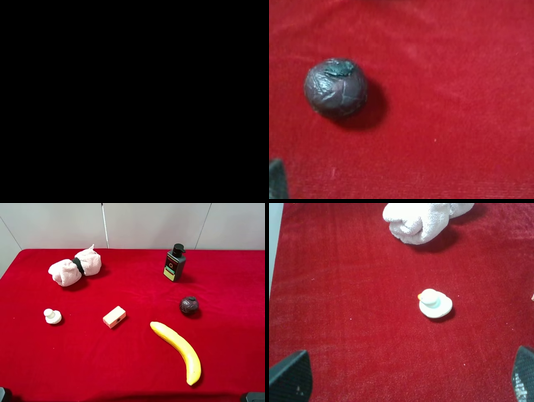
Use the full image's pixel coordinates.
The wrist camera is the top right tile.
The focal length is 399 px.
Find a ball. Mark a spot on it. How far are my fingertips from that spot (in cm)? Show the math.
Where the fingertips would meet: at (442, 185), depth ≈ 12.0 cm
Ball: at (335, 88), depth ≈ 36.2 cm
Forward = object depth - fingertip depth = 36.2 - 12.0 = 24.2 cm
Right of the fingertips ≈ -8.7 cm
Down from the fingertips ≈ -2.5 cm
Straight-line distance = √(forward² + right² + down²) = √(24.2² + (-8.7)² + (-2.5)²) = 25.8 cm
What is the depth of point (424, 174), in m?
0.38
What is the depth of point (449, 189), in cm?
37.7
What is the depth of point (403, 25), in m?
0.45
